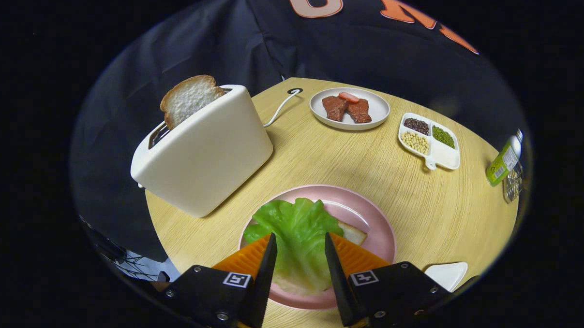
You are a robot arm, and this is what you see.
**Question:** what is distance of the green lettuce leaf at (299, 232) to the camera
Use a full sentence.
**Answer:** From where the picture was taken, the green lettuce leaf at (299, 232) is about 16.7 cm away.

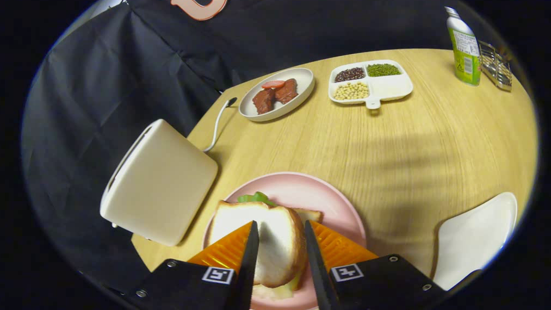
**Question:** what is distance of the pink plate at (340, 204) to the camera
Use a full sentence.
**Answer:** From where the picture was taken, the pink plate at (340, 204) is about 16.2 cm away.

